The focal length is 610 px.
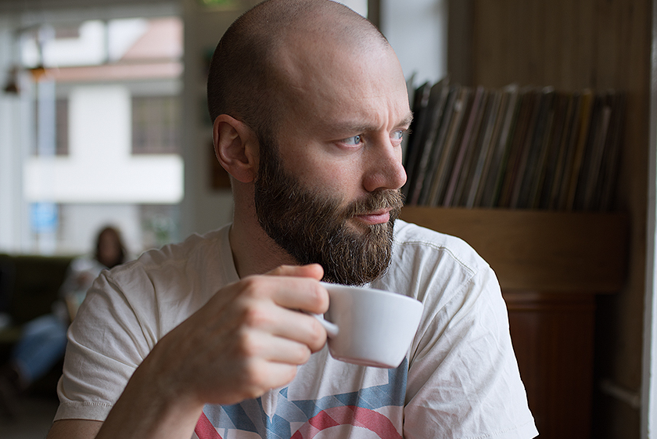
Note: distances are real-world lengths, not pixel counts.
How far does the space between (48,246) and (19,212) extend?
444mm

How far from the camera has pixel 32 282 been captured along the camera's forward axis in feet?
16.3

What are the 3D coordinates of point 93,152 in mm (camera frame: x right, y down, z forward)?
(-2415, -681, 6232)

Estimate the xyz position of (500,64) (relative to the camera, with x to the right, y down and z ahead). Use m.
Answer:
(0.65, -0.59, 2.36)

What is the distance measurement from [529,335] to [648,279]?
14.6 inches

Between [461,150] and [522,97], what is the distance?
214 mm

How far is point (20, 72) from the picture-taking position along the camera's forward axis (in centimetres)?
530

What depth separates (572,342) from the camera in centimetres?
163

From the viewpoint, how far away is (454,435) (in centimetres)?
83

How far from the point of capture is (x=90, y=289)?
40.9 inches

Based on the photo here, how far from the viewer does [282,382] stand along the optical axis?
0.65 metres

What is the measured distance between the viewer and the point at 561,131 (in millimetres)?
1634

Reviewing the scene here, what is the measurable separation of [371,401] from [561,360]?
0.92m

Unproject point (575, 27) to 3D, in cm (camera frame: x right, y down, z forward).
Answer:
(75, -58, 191)

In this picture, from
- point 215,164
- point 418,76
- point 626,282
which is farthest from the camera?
point 215,164

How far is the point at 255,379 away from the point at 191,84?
5160 mm

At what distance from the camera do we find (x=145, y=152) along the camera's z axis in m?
6.09

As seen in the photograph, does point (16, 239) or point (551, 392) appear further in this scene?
point (16, 239)

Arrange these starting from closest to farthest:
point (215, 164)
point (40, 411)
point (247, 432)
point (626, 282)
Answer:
point (247, 432), point (626, 282), point (40, 411), point (215, 164)

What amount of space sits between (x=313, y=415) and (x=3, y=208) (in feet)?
20.3

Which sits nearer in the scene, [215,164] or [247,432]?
[247,432]

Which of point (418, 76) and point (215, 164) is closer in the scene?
point (418, 76)

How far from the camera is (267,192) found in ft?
3.31
